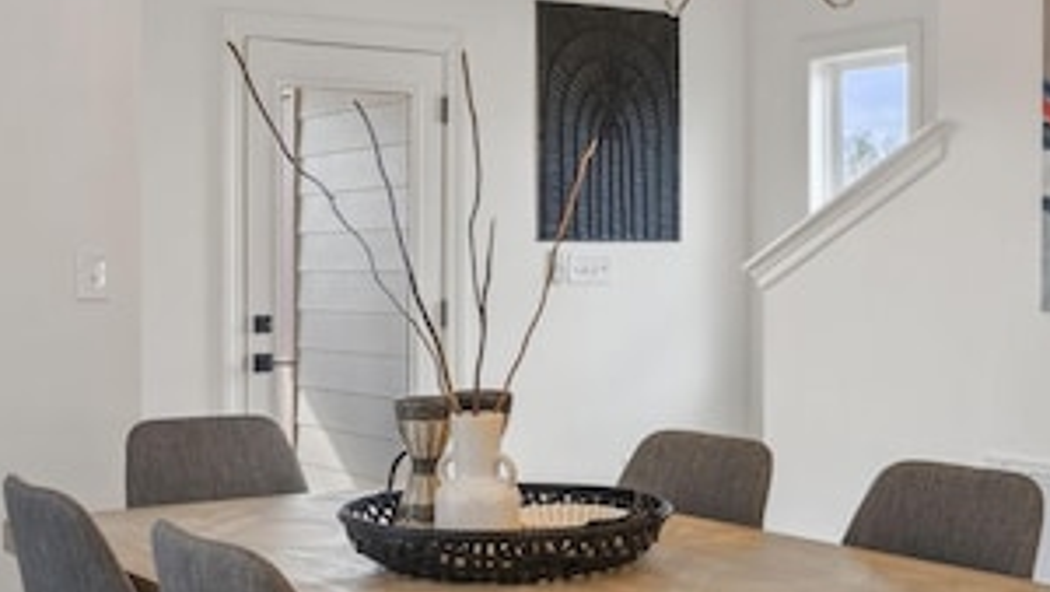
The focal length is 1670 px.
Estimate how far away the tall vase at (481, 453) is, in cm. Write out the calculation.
Endpoints: (480, 390), (477, 531)
Physical span ~ 21.9 cm
Span in the image = sqrt((480 - 477)**2 + (531 - 390)**2) = 141 px
Distance = focal length * physical span / span in the image = 1670 * 21.9 / 141 = 259.4 cm
